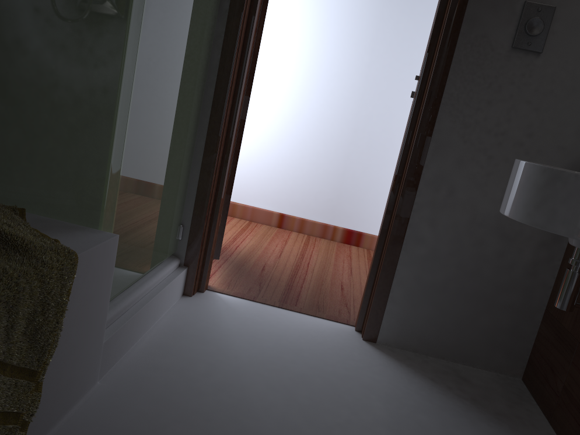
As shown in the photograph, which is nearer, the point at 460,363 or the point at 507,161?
the point at 507,161

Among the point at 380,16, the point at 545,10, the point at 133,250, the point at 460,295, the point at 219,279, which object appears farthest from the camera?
the point at 380,16

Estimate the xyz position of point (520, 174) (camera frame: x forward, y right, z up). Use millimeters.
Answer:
(1477, 660, 123)

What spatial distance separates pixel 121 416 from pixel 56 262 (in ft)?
1.72

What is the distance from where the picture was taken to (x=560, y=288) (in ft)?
5.13

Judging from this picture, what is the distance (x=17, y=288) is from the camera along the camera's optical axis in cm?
93

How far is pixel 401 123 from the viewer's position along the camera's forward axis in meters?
3.51

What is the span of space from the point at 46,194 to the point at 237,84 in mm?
955

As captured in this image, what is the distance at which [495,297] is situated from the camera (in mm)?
2066

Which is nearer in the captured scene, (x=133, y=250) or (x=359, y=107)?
(x=133, y=250)

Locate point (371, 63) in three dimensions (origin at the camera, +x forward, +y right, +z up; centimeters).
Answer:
(346, 55, 103)

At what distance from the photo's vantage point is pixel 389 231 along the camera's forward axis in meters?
2.09

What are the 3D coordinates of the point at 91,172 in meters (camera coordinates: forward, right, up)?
(1.38, -0.53, 0.12)

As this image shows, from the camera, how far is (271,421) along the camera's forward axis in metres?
1.49

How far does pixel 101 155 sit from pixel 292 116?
2.34 metres

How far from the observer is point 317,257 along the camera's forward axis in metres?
3.21

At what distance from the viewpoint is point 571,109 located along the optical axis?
74.8 inches

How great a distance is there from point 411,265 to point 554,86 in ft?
2.78

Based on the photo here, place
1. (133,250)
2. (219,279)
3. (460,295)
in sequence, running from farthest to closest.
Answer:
(219,279) > (460,295) > (133,250)

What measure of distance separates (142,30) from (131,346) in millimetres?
993

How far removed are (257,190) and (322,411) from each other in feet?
7.54

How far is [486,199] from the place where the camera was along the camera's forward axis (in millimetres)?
1998
